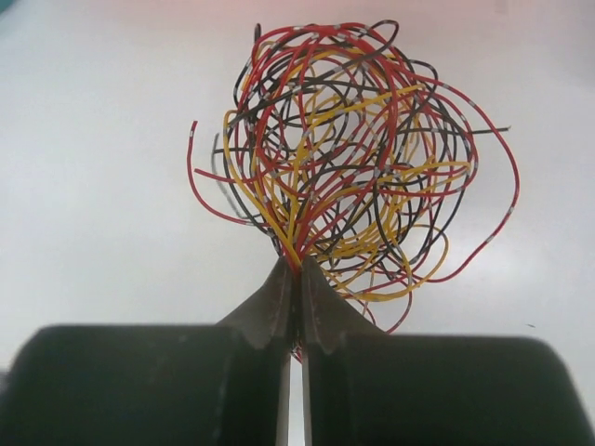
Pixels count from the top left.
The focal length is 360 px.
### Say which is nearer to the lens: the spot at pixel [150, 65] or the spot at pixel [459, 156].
the spot at pixel [459, 156]

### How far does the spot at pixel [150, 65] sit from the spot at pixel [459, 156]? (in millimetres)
292 millimetres

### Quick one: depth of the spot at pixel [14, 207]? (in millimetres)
376 millimetres

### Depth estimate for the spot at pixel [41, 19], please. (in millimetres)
366 millimetres

